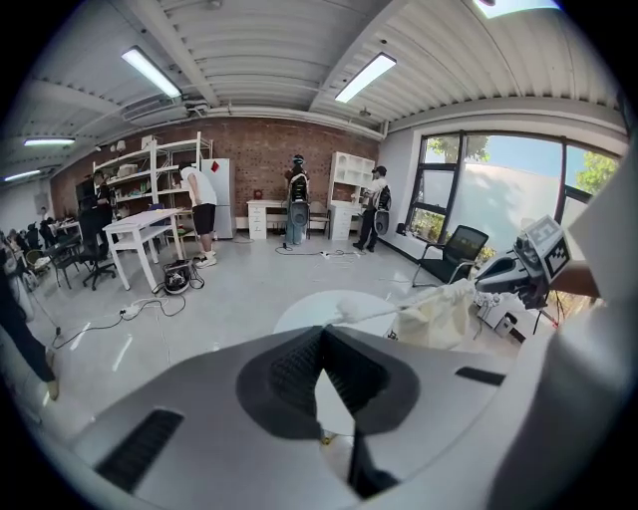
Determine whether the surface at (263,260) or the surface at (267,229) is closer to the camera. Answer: surface at (263,260)
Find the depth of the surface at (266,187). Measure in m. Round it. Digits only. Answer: 2.9
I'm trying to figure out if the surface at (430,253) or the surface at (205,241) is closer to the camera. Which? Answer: surface at (205,241)
